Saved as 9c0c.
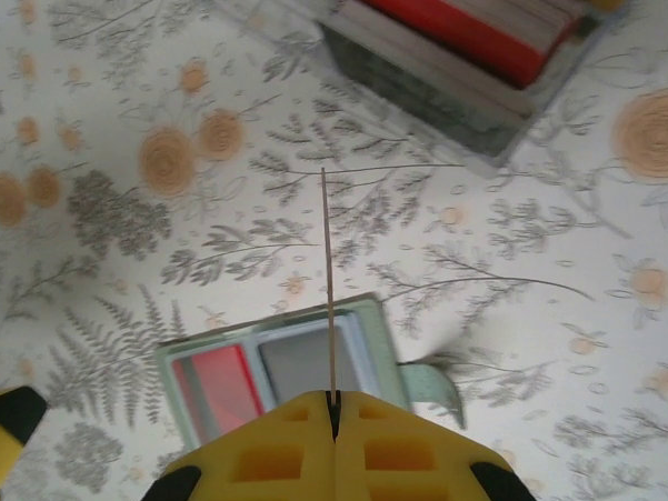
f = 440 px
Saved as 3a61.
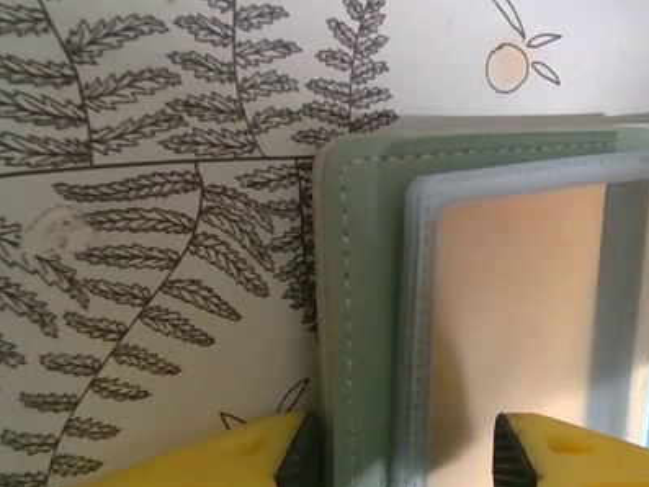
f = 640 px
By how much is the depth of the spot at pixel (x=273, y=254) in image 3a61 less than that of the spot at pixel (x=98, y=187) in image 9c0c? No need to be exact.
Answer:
0.20 meters
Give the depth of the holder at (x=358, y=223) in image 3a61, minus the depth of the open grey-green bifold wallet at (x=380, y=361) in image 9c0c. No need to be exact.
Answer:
-0.15 meters
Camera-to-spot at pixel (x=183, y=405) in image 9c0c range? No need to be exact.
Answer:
0.29 meters
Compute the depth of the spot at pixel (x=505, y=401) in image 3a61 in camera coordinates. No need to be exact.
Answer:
0.10 meters
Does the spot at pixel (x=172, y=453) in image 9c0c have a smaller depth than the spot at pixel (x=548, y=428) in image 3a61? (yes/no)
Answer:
No
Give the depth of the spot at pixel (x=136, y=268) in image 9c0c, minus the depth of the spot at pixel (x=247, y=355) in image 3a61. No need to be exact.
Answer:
0.19 meters
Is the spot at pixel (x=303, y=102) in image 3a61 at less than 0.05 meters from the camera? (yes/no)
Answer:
No
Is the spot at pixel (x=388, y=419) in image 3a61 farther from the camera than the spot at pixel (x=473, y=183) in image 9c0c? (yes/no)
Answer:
No
